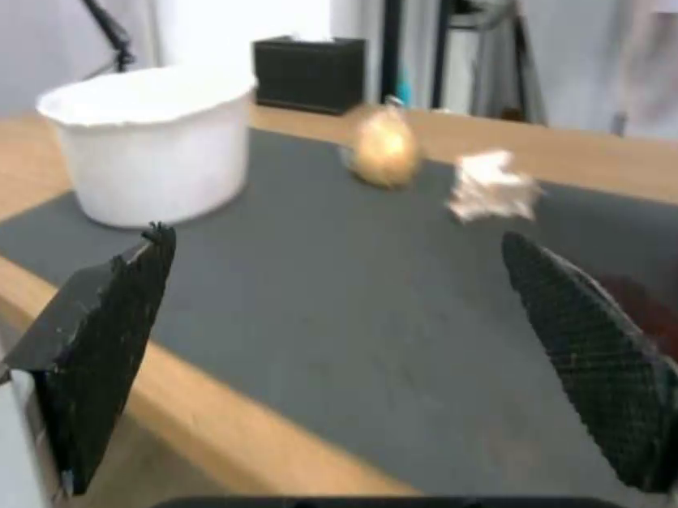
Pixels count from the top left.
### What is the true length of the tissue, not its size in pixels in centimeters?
roughly 9 cm

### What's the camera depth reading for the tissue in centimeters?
roughly 41 cm

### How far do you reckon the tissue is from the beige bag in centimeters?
roughly 12 cm

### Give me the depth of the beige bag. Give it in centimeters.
roughly 46 cm

